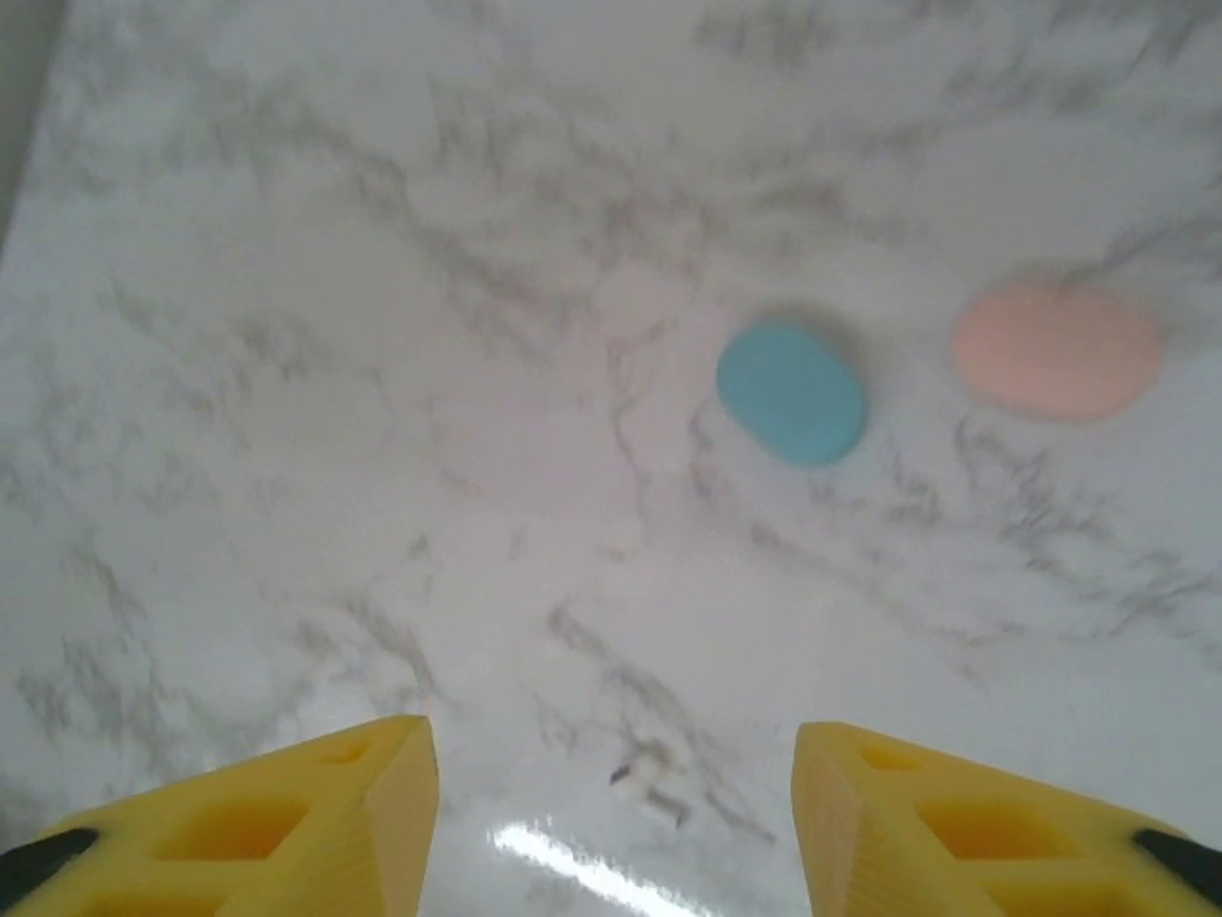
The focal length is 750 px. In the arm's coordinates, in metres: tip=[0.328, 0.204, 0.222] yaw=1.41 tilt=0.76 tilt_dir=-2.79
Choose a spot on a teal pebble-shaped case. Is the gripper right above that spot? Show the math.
Teal pebble-shaped case: at (791, 392)
Spot straight below the gripper: (853, 650)
Error right in the picture: about -0.012 m
Error up in the picture: about 0.093 m
Picture right, in the arm's axes = (cos(yaw), sin(yaw)) = (cos(1.41), sin(1.41)) = (0.160, 0.987)
Picture up, in the arm's axes = (-sin(yaw), cos(yaw)) = (-0.987, 0.160)
Move = error right * picture right + error up * picture up = -0.012 * (0.160, 0.987) + 0.093 * (-0.987, 0.160) = (-0.094, 0.003) m
New position = tip + move = (0.328, 0.204) + (-0.094, 0.003) = (0.234, 0.207) m
Distance to move = sqrt((-0.094)^2 + 0.003^2) = 0.094 m
Lined up (within 0.02 m)? 0.094 >= 0.02, so no
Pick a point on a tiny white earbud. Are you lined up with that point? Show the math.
Tiny white earbud: at (650, 780)
Spot straight below the gripper: (853, 650)
Error right in the picture: about -0.083 m
Error up in the picture: about -0.053 m
Picture right, in the arm's axes = (cos(yaw), sin(yaw)) = (cos(1.41), sin(1.41)) = (0.160, 0.987)
Picture up, in the arm's axes = (-sin(yaw), cos(yaw)) = (-0.987, 0.160)
Move = error right * picture right + error up * picture up = -0.083 * (0.160, 0.987) + (-0.053) * (-0.987, 0.160) = (0.039, -0.090) m
New position = tip + move = (0.328, 0.204) + (0.039, -0.090) = (0.367, 0.114) m
Distance to move = sqrt(0.039^2 + (-0.090)^2) = 0.098 m
Lined up (within 0.02 m)? 0.098 >= 0.02, so no
